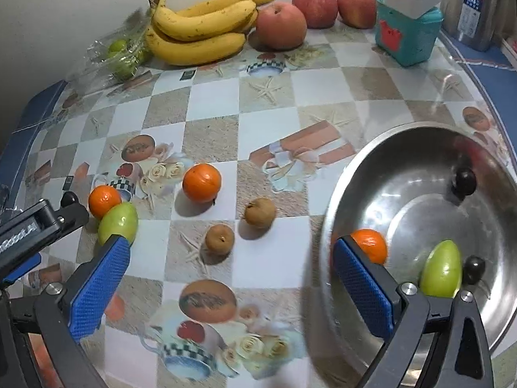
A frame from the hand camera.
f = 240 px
- When shrinking the frame from the left edge only, which survives the crop longest, the orange at (x=372, y=242) or the brown fruit at (x=260, y=214)?
- The orange.
- Seen from the camera, does reaching the brown fruit at (x=260, y=214) from its left put the hand between the orange at (x=372, y=242) and the brown fruit at (x=260, y=214)?
- No.
